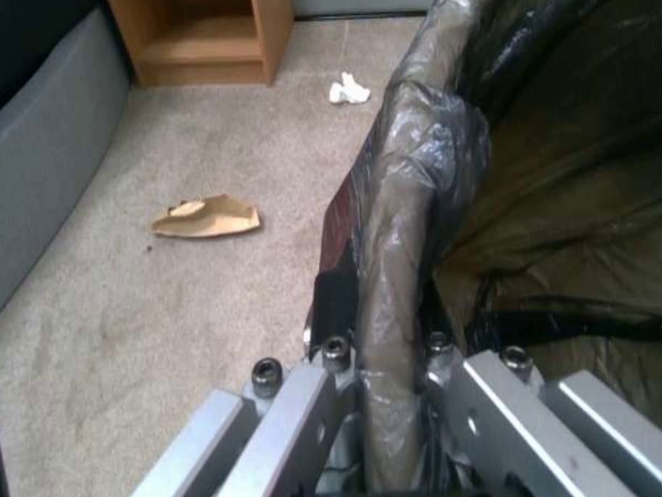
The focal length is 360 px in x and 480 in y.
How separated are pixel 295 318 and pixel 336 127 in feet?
1.395

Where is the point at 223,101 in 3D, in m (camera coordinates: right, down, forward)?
(-0.303, -0.312, 1.019)

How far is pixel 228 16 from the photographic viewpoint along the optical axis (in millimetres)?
1154

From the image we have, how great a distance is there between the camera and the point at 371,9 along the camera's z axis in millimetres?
1184

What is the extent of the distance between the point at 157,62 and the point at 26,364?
71.0 cm

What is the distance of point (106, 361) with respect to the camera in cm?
62.4

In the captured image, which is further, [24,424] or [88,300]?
[88,300]

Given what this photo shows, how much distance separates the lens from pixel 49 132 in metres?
0.765

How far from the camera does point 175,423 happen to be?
0.558 meters

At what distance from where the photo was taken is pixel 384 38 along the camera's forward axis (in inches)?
44.01

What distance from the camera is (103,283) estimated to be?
0.720 metres

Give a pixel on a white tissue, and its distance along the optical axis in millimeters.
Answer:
[349,91], 954 millimeters

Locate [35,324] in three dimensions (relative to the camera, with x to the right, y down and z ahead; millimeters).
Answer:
(-544, 105, 659)

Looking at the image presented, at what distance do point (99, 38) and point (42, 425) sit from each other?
0.716 metres

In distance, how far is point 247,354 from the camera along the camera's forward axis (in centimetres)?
61.0

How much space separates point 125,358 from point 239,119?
54.2 centimetres

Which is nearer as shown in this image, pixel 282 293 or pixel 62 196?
pixel 282 293
